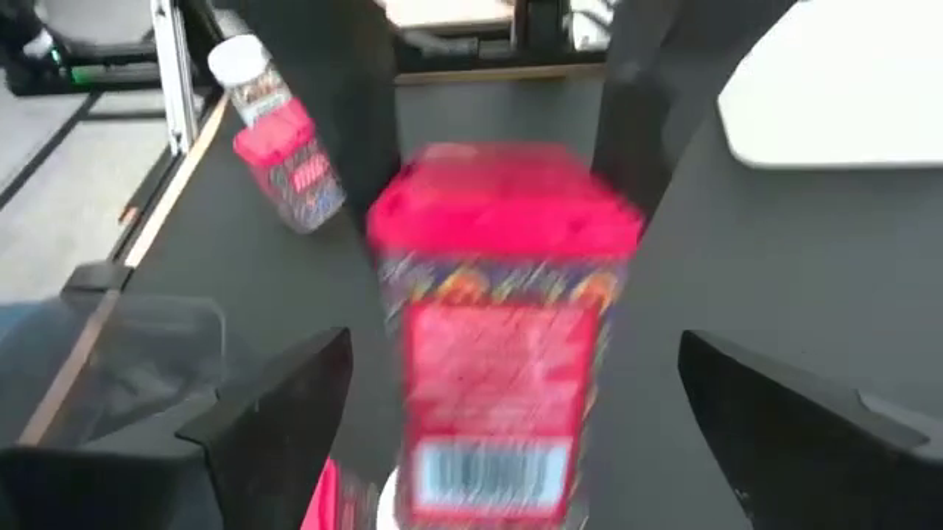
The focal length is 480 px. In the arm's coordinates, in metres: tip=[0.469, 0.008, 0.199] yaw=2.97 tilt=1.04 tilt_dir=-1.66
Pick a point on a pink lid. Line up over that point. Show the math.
Pink lid: pixel (482, 199)
Spot straight below the gripper: (518, 347)
Gap right in the image ≈ -0.003 m
Gap up in the image ≈ 0.007 m
Image right, in the arm's axes = (cos(yaw), sin(yaw)) = (cos(2.97), sin(2.97)) = (-0.985, 0.171)
Image up, in the arm's axes = (-sin(yaw), cos(yaw)) = (-0.171, -0.985)
Move = gap right × image right + gap up × image up = -0.003 × (-0.985, 0.171) + 0.007 × (-0.171, -0.985) = (0.002, -0.007) m
Target = tip + move = (0.469, 0.008) + (0.002, -0.007) = (0.471, 0.001) m
Distance to move = √(0.002² + (-0.007)²) = 0.007 m
Already lined up (within 0.02 m)? 0.007 < 0.02, so yes
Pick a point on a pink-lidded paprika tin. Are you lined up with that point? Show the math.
Pink-lidded paprika tin: pixel (283, 153)
Spot straight below the gripper: (518, 347)
Gap right in the image ≈ -0.163 m
Gap up in the image ≈ 0.225 m
Image right, in the arm's axes = (cos(yaw), sin(yaw)) = (cos(2.97), sin(2.97)) = (-0.985, 0.171)
Image up, in the arm's axes = (-sin(yaw), cos(yaw)) = (-0.171, -0.985)
Move = gap right × image right + gap up × image up = -0.163 × (-0.985, 0.171) + 0.225 × (-0.171, -0.985) = (0.122, -0.249) m
Target = tip + move = (0.469, 0.008) + (0.122, -0.249) = (0.591, -0.241) m
Distance to move = √(0.122² + (-0.249)²) = 0.277 m
Lined up (within 0.02 m)? 0.277 ≥ 0.02, so no
